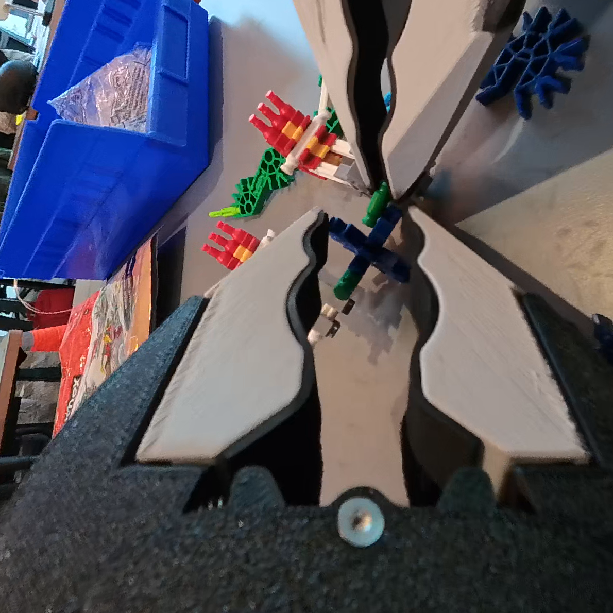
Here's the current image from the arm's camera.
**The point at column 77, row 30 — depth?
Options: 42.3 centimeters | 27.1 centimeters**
42.3 centimeters

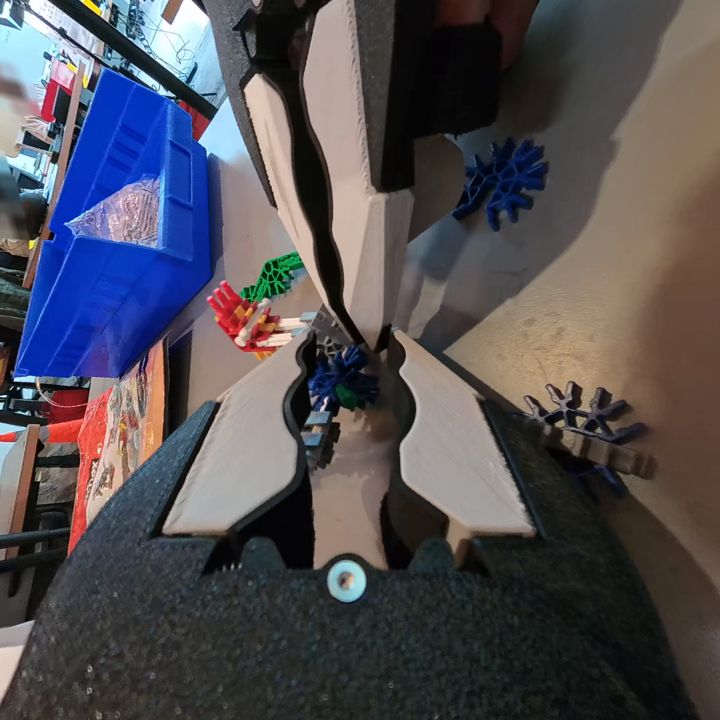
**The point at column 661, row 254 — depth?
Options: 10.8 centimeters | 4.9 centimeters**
10.8 centimeters

